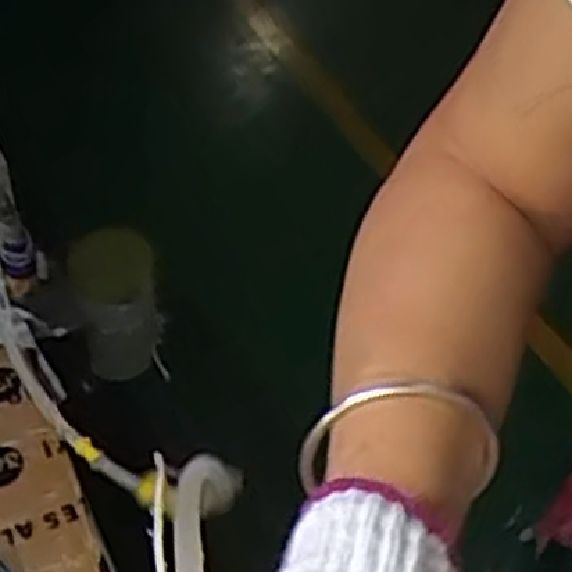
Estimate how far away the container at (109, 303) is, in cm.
91.5
